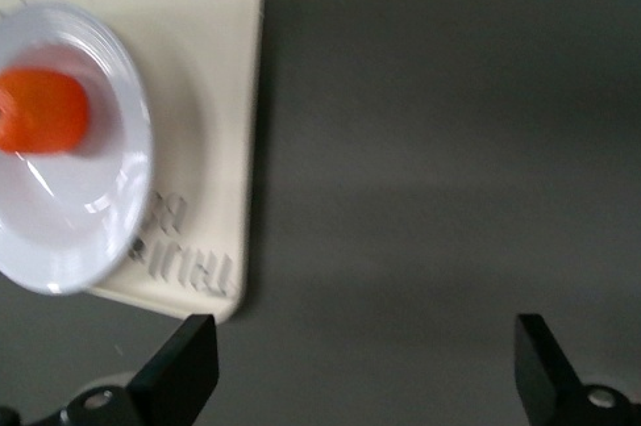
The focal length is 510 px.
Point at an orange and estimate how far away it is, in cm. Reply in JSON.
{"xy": [33, 109], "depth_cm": 36.9}
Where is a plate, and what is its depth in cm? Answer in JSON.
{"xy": [57, 218], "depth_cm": 43.3}
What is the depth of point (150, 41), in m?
0.391
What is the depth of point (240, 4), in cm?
36.1
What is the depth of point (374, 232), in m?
0.329
